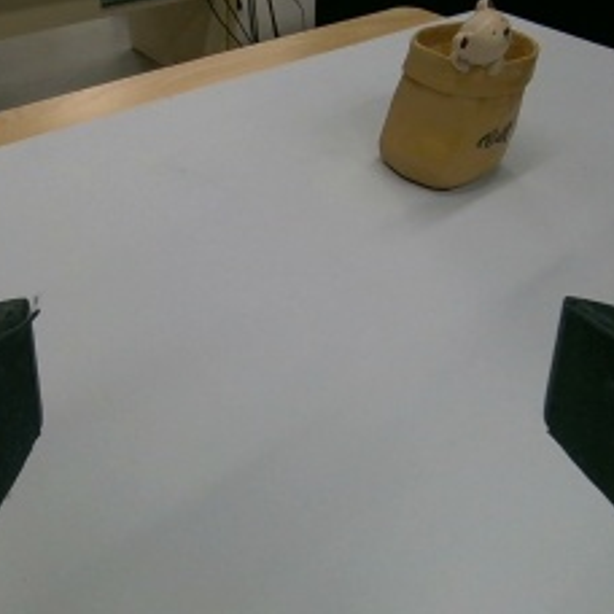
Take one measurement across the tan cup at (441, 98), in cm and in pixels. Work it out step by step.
True span ≈ 7.1 cm
Edges: (400, 84), (515, 123)
Span in pixels = √((515 - 400)² + (123 - 84)²) = 121 px
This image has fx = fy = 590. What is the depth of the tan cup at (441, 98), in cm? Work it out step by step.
Distance from the camera = focal length · true span / span in pixels = 590 · 7.1 / 121 = 34.6 cm
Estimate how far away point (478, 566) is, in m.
0.192
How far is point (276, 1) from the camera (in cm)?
198.6
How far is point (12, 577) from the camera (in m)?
0.189
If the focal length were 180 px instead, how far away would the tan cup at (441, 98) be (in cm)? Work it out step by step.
Distance from the camera = focal length · true span / span in pixels = 180 · 7.1 / 121 = 10.6 cm
